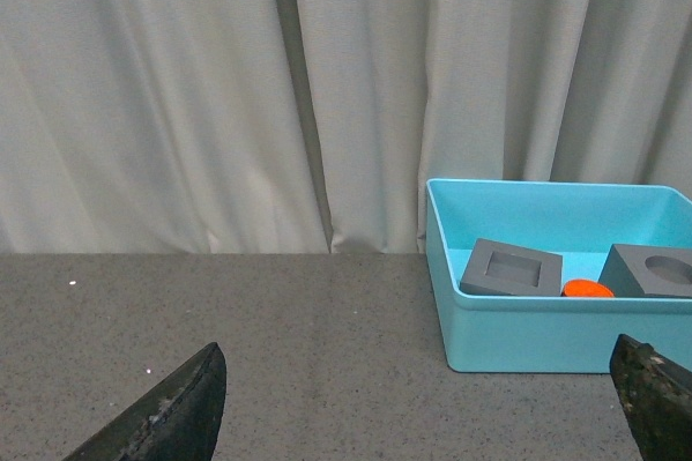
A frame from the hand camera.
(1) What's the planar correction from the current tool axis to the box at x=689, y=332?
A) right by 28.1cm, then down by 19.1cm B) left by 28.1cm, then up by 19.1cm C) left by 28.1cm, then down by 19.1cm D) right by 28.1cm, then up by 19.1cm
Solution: A
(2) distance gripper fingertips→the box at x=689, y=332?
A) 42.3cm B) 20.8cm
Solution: A
